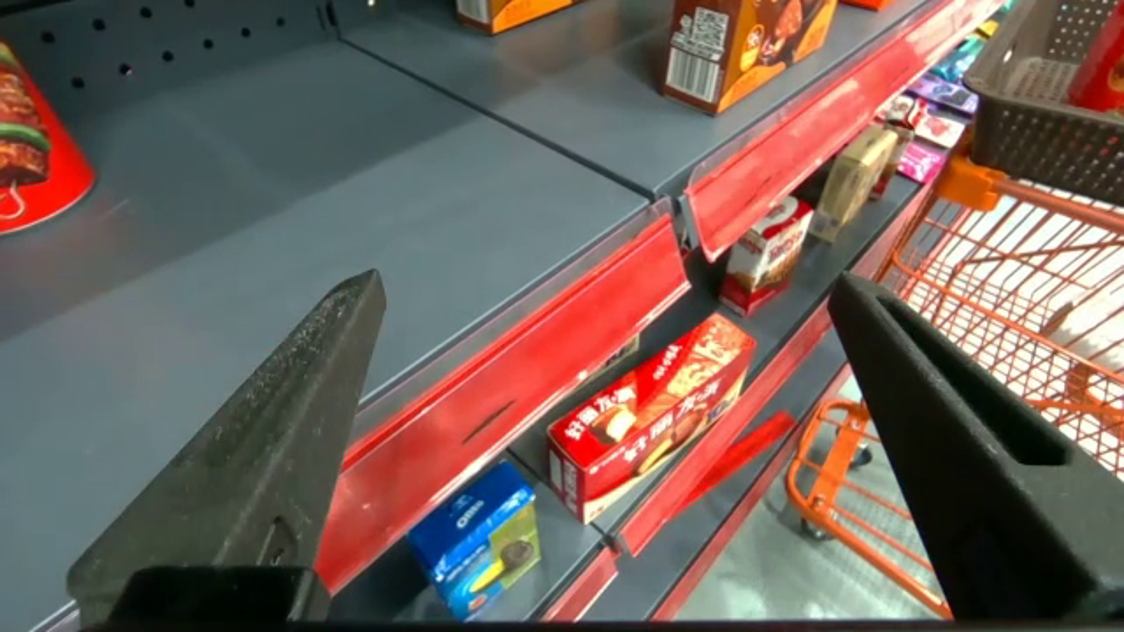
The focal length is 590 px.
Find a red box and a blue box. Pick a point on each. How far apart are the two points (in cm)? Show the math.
Red box: at (626, 430), depth ≈ 55.2 cm
Blue box: at (475, 541), depth ≈ 45.9 cm
Offset across the image ≈ 14.7 cm
Depth offset = 55.2 - 45.9 = 9.3 cm
Total distance = √(offset across the image² + depth offset²) = √(14.7² + 9.3²) = 17.4 cm
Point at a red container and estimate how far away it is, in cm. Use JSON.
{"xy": [44, 167], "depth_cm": 25.4}
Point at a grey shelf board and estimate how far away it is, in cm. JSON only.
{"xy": [559, 76], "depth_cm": 34.7}
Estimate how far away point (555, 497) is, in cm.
61.3
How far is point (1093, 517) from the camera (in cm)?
7.0
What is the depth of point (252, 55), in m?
0.366
